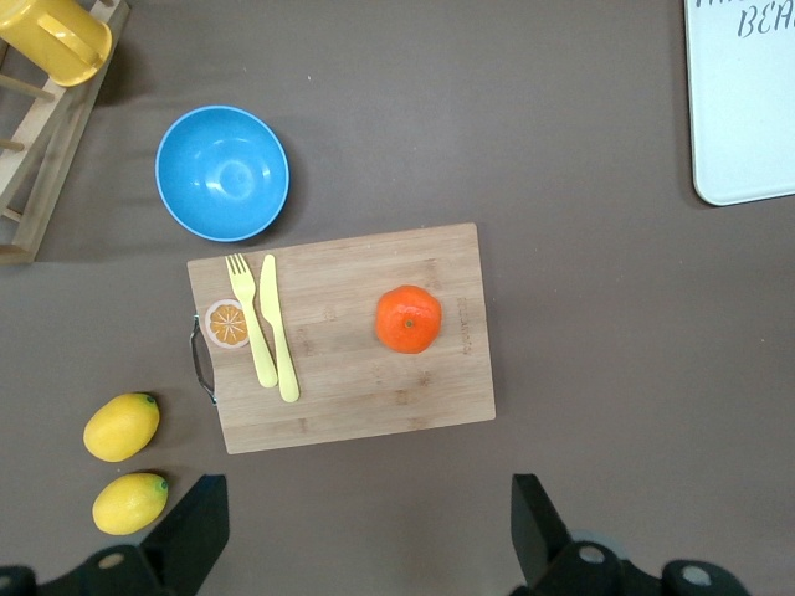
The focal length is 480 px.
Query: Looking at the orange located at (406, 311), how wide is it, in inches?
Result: 2.8 in
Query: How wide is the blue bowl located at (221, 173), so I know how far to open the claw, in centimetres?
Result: 13.4 cm
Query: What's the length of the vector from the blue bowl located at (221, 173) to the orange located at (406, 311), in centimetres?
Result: 25.3 cm
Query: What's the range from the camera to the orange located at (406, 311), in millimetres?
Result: 500 mm
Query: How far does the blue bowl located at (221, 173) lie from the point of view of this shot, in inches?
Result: 20.6 in
